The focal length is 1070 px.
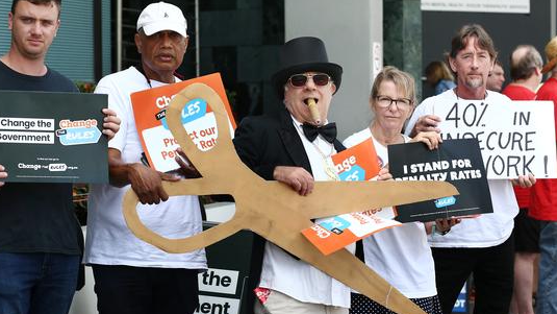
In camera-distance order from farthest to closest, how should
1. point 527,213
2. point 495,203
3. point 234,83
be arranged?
1. point 234,83
2. point 527,213
3. point 495,203

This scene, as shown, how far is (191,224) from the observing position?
15.5 feet

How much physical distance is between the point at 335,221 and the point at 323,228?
0.08 meters

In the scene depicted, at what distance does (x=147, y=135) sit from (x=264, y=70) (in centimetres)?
805

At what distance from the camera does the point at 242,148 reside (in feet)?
14.7

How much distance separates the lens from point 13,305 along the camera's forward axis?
4225mm

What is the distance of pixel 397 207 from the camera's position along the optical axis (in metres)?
4.91

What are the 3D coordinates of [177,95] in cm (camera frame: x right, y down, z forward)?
(-40, -24, 421)

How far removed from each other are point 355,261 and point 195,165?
778mm

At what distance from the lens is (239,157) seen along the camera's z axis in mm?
4460

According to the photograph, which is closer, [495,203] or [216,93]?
[216,93]

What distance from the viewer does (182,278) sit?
186 inches

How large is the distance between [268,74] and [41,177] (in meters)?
8.56

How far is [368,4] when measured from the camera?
890cm

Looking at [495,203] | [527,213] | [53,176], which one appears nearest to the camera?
[53,176]

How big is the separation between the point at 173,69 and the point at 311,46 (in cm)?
65

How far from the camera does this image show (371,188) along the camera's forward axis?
4.37 meters

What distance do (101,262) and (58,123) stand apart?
0.71 m

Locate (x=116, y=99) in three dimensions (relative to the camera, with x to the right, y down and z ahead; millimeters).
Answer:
(-703, -248, 4644)

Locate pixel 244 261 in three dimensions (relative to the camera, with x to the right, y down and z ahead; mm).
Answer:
(-194, 586, 6049)

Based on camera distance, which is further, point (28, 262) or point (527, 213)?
point (527, 213)

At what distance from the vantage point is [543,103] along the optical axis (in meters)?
5.95
